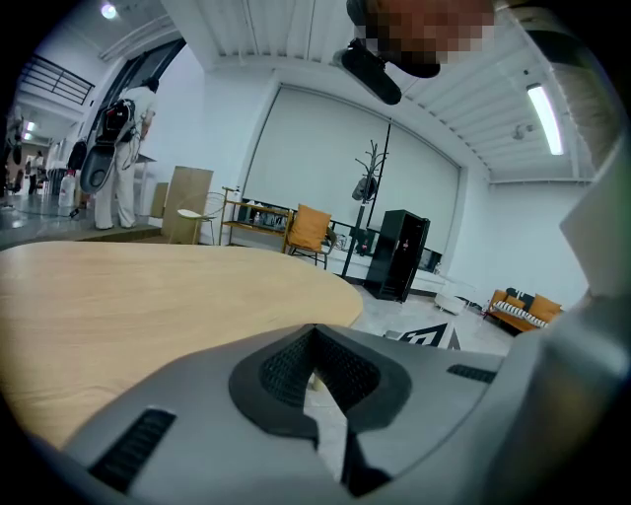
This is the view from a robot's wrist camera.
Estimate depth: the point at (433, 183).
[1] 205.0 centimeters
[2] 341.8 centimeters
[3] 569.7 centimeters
[1] 205.0 centimeters
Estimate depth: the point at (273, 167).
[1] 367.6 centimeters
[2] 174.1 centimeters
[2] 174.1 centimeters
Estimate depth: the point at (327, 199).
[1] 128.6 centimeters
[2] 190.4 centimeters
[2] 190.4 centimeters
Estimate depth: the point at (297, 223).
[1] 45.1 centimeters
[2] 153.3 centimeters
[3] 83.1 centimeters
[2] 153.3 centimeters
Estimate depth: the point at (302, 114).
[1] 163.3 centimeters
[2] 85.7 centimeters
[1] 163.3 centimeters
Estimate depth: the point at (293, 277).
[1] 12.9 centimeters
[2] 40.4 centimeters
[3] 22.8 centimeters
[2] 40.4 centimeters
